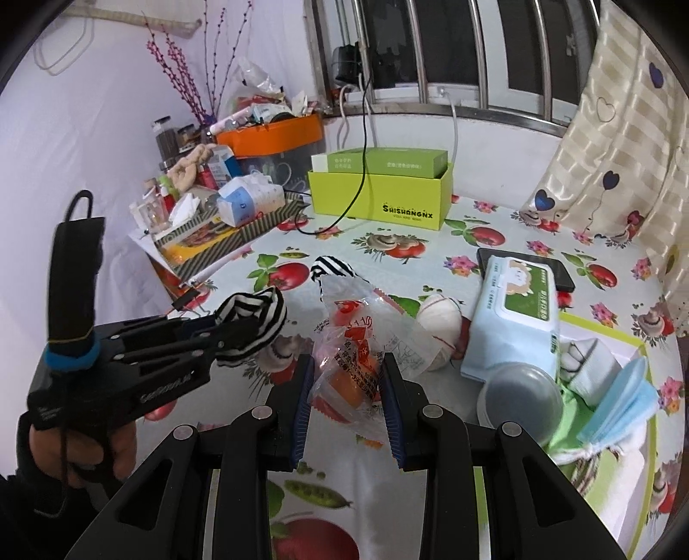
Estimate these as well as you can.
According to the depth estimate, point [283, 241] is 0.470 m from the camera.
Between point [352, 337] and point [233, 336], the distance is 0.098 m.
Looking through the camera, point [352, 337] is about 0.122 m away.
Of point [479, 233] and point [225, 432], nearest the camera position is point [225, 432].
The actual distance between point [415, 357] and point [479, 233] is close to 0.382 m.
